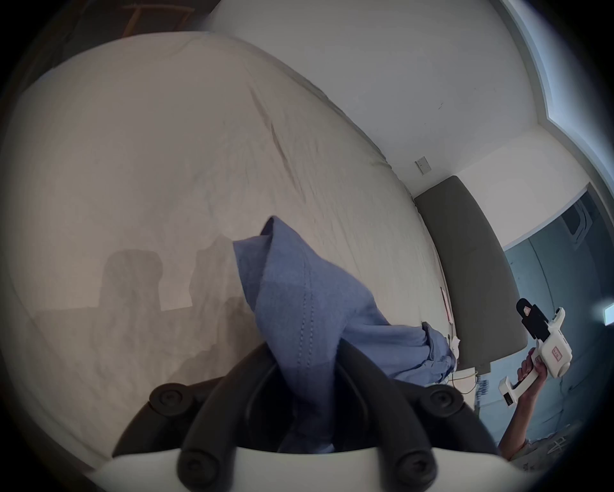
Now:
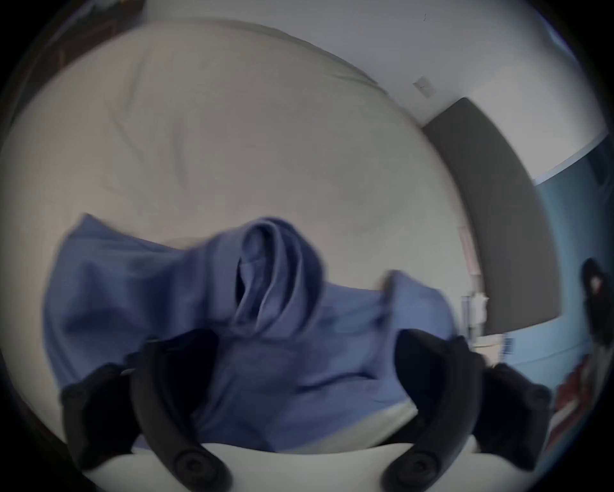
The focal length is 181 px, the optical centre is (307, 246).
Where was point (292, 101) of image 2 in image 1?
[367, 212]
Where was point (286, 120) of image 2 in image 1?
[371, 233]
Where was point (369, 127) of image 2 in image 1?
[395, 224]
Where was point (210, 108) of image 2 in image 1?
[345, 221]
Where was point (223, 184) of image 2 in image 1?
[366, 280]
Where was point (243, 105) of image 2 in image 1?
[354, 219]
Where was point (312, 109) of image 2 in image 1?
[375, 218]
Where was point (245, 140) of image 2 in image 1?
[364, 251]
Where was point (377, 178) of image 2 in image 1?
[403, 266]
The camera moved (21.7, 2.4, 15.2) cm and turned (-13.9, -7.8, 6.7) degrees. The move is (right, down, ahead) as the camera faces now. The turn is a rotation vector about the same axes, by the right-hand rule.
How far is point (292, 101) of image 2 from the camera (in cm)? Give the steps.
In image 1: (367, 212)
Lens distortion: too large to triangulate
Depth by eye ≈ 23.0 cm
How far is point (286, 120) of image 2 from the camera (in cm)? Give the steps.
In image 1: (371, 233)
Lens distortion: too large to triangulate
Depth by eye ≈ 20.5 cm
